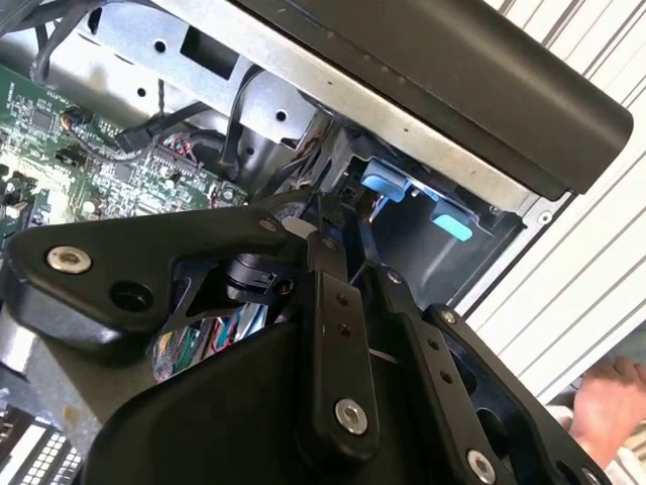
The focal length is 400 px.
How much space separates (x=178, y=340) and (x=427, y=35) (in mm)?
232

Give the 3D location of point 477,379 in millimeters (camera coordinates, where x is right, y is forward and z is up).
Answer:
(40, 102, -35)

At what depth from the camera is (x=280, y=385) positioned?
7.3 centimetres

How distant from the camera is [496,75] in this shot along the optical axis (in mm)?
119

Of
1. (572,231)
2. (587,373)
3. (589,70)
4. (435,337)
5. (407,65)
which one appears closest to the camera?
(435,337)

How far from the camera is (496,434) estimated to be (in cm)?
9.4

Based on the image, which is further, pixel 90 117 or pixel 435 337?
pixel 90 117

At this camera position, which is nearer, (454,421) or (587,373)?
(454,421)

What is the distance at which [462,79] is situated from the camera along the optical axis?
11.9cm

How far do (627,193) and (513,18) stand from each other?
172 millimetres

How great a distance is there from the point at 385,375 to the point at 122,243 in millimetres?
60

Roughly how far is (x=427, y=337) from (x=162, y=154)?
0.238m

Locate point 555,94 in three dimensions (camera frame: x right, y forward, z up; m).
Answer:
(0.073, 0.123, 0.046)

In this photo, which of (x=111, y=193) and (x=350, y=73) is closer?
(x=350, y=73)

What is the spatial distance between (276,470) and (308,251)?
0.061 meters

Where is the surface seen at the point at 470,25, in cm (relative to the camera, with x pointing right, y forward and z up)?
(4.3, 11.5, 6.3)

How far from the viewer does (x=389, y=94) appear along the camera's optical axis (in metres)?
0.122

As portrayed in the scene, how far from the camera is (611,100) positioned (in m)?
0.128

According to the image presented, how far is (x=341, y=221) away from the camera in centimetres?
13.7

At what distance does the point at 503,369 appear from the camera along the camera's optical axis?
0.339 ft

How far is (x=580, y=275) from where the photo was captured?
1.165ft

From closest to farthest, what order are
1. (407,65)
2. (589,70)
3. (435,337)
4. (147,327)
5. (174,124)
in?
1. (147,327)
2. (435,337)
3. (407,65)
4. (174,124)
5. (589,70)

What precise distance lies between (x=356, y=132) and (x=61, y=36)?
4.16 inches
